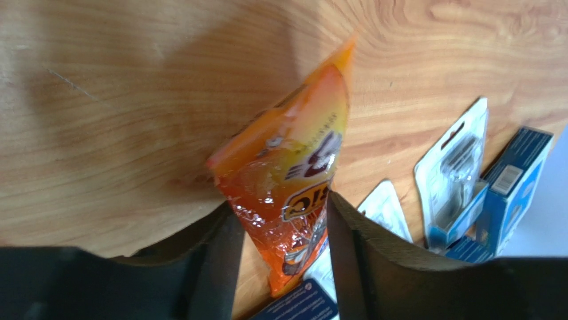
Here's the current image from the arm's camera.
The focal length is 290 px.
I want to know how far the spot at x=37, y=240 is from the camera. I need it in m. Answer: 0.103 m from the camera.
What's the camera depth reading for the spot at x=409, y=111 (m)? Answer: Depth: 0.208 m.
am i right that the spot at x=133, y=87 is further from camera than the spot at x=534, y=118
(yes/no) Answer: No
From this vantage point, how far off is the spot at x=226, y=255 (m)? Answer: Roughly 0.100 m.
How far is the spot at x=36, y=176 from where the picture was taken (m)? Answer: I'd say 0.095 m.
